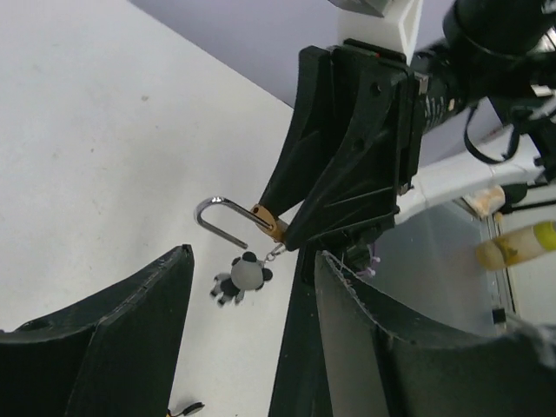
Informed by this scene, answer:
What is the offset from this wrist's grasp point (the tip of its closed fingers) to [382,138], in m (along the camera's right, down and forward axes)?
(0.072, -0.060, 0.077)

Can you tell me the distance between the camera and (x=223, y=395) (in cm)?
44.6

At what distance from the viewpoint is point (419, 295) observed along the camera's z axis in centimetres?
72.6

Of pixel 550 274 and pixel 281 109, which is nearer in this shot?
pixel 281 109

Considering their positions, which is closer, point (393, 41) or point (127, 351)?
point (127, 351)

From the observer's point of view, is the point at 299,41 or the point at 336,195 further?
the point at 299,41

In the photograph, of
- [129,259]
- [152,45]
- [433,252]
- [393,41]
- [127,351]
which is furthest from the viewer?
[433,252]

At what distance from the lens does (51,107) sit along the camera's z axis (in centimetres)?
48.6

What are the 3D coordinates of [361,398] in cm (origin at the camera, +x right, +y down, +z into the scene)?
(1.6, 3.7, 7.4)

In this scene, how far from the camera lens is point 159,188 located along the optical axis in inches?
20.52

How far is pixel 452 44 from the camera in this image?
0.824ft

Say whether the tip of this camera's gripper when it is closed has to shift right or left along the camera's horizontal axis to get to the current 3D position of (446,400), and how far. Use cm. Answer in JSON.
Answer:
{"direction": "right", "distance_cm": 3.1}

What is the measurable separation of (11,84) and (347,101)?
454mm

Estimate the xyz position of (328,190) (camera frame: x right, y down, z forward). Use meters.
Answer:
(0.031, -0.011, 0.235)

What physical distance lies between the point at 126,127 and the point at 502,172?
51.0 cm

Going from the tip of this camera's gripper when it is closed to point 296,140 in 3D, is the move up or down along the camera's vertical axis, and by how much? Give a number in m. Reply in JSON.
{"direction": "up", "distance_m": 0.066}

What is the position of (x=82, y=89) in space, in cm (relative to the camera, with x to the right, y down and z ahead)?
(-27.8, -16.9, 52.2)

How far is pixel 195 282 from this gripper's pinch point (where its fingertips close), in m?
0.36

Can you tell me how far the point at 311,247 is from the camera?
2.004ft

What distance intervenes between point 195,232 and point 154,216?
0.06m

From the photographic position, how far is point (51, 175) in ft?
1.47

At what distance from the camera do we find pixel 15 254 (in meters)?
0.39

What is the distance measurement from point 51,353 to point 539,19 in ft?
0.90

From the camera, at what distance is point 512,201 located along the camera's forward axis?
64.65 inches

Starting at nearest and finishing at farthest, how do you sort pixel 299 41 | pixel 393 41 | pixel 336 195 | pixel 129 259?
pixel 393 41 → pixel 336 195 → pixel 129 259 → pixel 299 41

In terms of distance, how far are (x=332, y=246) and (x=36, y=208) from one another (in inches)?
16.01

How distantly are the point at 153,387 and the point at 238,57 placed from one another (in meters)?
0.74
